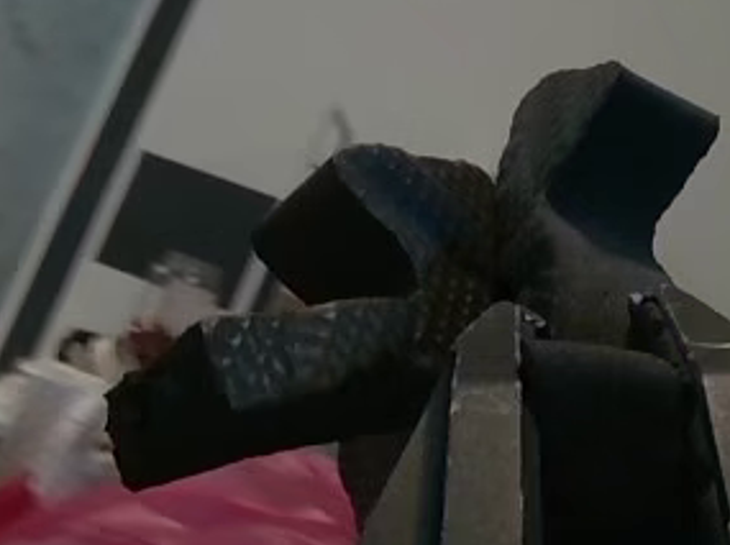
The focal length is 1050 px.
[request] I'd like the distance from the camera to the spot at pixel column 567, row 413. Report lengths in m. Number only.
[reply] 0.084
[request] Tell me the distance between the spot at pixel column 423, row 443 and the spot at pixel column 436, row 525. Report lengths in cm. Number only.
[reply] 1.0
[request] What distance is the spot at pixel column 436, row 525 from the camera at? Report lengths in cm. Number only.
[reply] 7.2
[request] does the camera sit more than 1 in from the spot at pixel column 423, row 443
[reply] yes
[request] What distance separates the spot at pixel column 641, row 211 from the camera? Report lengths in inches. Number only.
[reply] 5.5
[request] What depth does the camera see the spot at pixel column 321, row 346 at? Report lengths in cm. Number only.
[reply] 12.5
